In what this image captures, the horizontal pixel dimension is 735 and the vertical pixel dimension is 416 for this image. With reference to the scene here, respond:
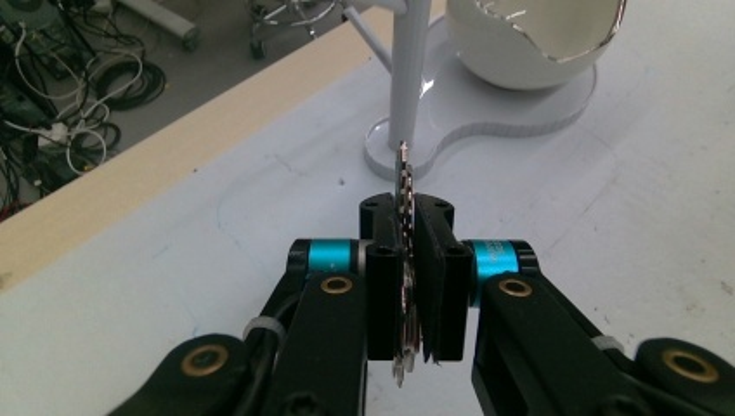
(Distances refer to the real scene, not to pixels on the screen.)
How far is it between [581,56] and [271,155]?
249 millimetres

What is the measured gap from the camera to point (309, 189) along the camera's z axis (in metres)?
0.300

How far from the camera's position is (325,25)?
1.425 meters

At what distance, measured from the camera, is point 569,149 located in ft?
1.044

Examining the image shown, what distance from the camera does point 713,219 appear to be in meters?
0.285

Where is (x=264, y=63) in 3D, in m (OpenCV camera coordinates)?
(-0.362, -0.507, 1.312)

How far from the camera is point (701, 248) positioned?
0.273m

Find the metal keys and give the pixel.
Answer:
(406, 243)

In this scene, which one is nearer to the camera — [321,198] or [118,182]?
[321,198]

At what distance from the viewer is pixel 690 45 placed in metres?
0.381

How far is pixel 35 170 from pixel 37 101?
25.6 cm

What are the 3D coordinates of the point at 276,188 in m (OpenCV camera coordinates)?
(-0.073, -0.016, 0.302)

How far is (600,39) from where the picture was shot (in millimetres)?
291

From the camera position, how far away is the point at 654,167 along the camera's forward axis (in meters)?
0.309

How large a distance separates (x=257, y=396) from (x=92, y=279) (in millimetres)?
278

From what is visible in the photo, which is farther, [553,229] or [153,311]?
[553,229]

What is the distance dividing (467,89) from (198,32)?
1.325 meters

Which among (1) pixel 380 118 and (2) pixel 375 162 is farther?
(1) pixel 380 118
